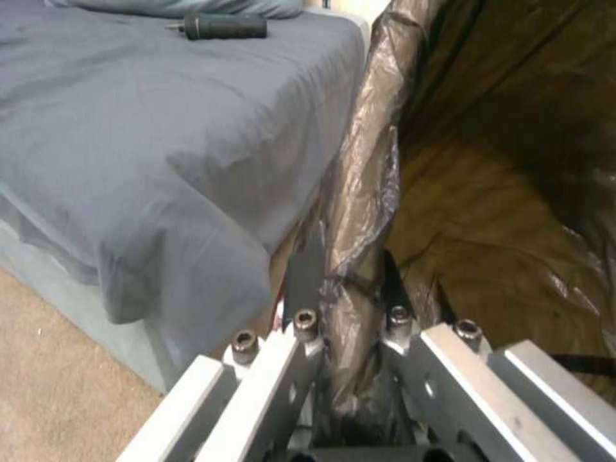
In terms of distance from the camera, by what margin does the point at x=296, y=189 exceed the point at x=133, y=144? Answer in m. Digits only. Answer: 0.223
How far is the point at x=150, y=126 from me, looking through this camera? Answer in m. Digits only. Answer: 0.368
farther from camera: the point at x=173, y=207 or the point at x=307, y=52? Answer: point at x=307, y=52
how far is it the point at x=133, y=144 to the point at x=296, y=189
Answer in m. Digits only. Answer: 0.278
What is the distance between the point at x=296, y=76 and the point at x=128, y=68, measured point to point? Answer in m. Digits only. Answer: 0.265
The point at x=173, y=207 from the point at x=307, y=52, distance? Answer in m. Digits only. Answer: 0.395
